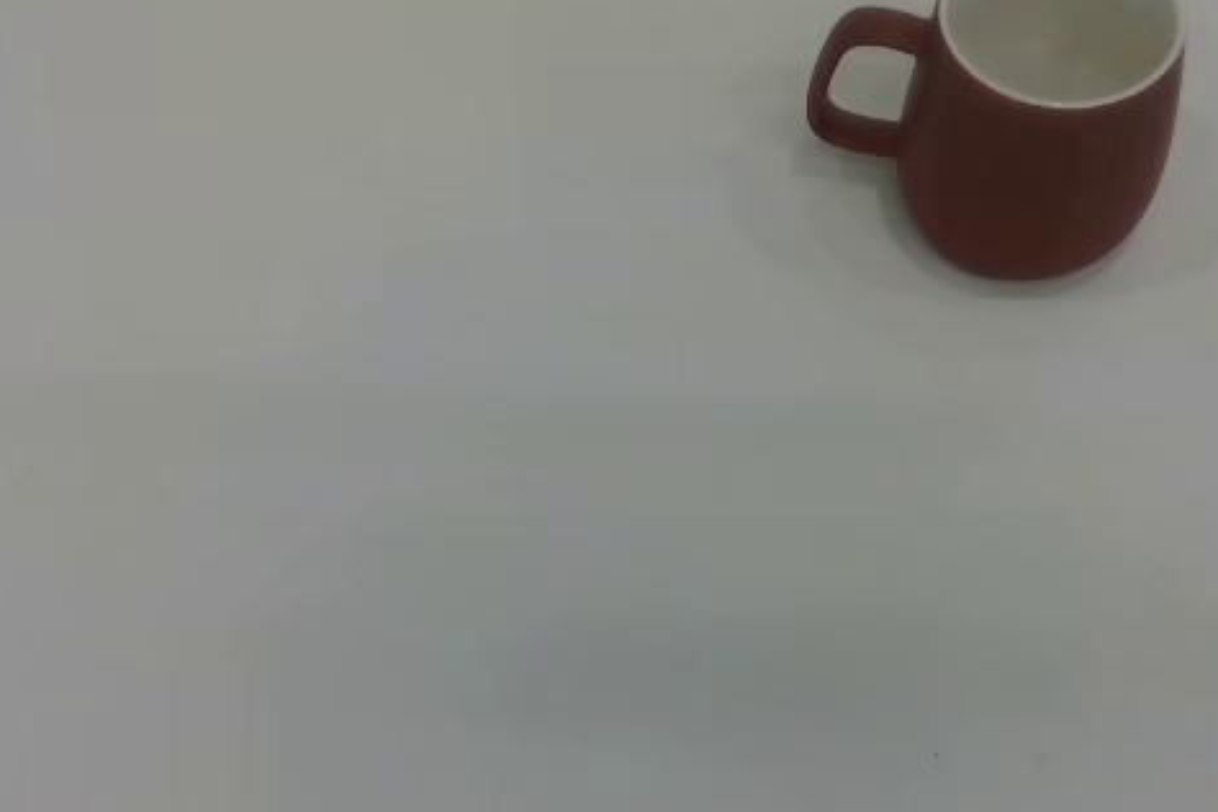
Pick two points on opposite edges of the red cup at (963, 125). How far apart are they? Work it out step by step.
Physical span ≈ 12.5 cm
Edges: (813, 125), (1173, 125)
Span in the image = 1173 − 813 = 360 px
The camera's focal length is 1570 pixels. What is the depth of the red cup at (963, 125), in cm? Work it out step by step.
Depth = focal length × physical span / span in the image = 1570 × 12.5 / 360 = 54.5 cm
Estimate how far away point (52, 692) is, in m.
0.502
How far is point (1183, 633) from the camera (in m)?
0.506
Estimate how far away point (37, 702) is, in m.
0.500
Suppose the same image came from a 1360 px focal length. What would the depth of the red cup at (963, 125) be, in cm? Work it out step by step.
Depth = focal length × physical span / span in the image = 1360 × 12.5 / 360 = 47.2 cm
